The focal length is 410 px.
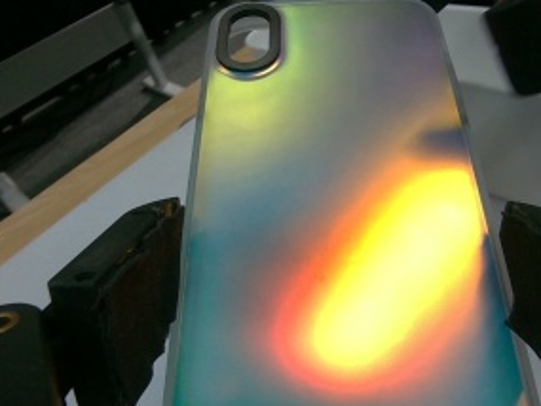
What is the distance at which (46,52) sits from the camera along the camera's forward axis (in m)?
1.575

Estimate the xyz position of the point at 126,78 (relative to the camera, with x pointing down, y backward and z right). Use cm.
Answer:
(-61.7, -211.8, -71.1)

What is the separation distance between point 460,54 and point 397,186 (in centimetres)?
28.8

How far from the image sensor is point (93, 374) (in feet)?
0.222

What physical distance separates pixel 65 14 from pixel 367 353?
2078 millimetres

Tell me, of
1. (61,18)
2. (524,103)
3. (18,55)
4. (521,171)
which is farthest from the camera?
(61,18)

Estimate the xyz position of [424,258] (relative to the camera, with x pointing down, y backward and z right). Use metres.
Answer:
(0.011, -0.082, 0.031)

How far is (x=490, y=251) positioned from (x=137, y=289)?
0.226 feet

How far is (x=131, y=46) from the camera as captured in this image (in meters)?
2.200

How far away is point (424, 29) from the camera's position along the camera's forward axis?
0.383 ft

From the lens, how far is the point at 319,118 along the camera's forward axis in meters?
0.100

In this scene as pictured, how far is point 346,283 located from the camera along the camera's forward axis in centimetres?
8.1

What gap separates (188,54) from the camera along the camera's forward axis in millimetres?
2156

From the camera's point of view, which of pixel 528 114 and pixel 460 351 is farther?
pixel 528 114

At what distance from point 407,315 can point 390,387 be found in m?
0.014

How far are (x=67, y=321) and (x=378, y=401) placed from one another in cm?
5.3

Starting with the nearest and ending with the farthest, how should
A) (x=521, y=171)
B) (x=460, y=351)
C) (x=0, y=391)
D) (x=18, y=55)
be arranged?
(x=0, y=391) < (x=460, y=351) < (x=521, y=171) < (x=18, y=55)

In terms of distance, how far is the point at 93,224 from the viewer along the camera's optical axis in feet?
1.263

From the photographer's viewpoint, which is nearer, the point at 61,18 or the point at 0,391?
the point at 0,391

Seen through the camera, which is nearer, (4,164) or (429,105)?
(429,105)

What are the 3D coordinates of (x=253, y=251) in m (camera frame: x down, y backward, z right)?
(0.010, -0.085, -0.003)

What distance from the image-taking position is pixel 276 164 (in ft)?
0.309

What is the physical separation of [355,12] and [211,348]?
0.337 ft
